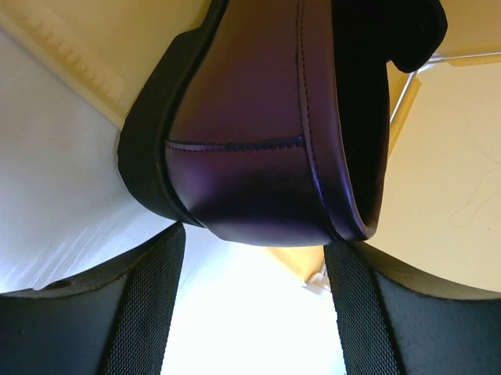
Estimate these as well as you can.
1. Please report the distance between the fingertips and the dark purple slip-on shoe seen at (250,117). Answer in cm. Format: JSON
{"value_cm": 6.6}
